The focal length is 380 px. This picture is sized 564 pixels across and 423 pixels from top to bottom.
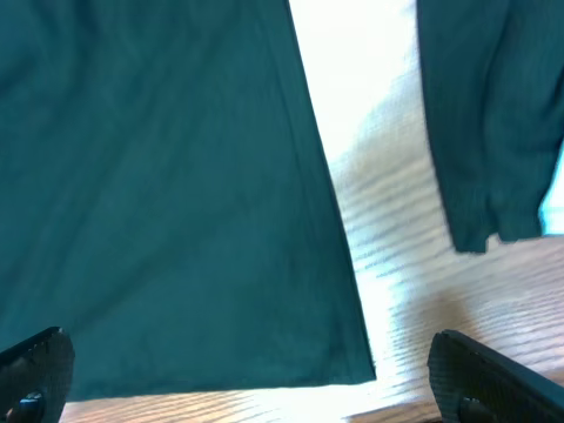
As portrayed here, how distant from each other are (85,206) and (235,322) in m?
0.16

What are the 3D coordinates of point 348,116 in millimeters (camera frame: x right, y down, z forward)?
(44, -64, 262)

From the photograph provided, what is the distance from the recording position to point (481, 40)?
23.5 centimetres

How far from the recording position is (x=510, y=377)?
7.1 centimetres

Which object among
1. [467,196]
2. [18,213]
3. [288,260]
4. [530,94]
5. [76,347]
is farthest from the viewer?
[76,347]

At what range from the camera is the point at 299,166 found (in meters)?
0.27

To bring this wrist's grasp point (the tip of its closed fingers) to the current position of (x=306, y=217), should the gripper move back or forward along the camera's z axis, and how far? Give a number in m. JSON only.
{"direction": "forward", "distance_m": 0.188}

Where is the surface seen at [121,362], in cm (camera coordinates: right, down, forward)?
(-14.7, 13.8, 33.7)

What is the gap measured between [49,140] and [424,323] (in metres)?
0.33

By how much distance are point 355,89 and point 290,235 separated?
0.366ft

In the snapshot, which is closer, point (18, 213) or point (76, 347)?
point (18, 213)

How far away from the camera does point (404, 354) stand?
299mm

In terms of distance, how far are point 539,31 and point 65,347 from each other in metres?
0.28

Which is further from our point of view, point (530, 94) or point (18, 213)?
point (18, 213)

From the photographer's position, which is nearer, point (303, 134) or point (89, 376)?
point (303, 134)

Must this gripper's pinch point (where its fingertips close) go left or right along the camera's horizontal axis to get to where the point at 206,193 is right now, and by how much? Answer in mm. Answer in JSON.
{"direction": "left", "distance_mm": 50}

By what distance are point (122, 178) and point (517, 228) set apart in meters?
0.28

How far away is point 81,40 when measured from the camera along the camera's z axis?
27.0 cm

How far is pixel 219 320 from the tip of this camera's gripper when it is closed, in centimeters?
23.0

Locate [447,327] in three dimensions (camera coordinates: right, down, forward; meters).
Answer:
(0.120, 0.085, 0.289)

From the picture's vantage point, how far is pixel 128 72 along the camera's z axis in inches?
10.71

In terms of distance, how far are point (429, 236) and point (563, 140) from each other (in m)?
0.10

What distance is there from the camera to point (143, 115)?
27.9 cm

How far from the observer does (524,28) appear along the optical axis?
0.23m

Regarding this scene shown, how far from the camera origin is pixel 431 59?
243mm

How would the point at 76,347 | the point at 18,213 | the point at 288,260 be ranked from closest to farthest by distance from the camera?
1. the point at 288,260
2. the point at 18,213
3. the point at 76,347

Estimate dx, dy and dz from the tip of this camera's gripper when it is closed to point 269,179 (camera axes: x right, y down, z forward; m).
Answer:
(-0.001, -0.058, 0.184)
